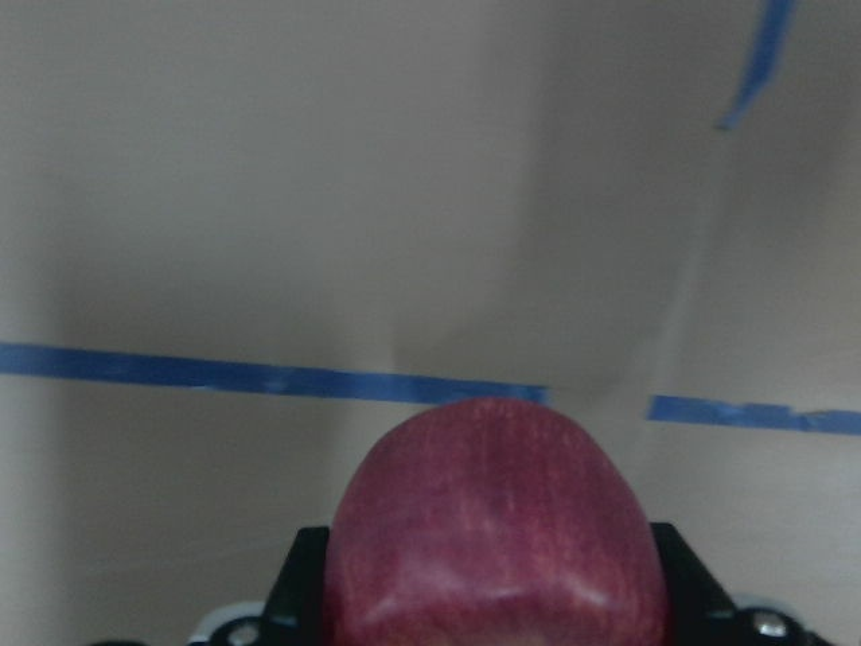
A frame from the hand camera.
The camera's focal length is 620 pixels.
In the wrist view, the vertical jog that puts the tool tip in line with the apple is 0.016 m up.
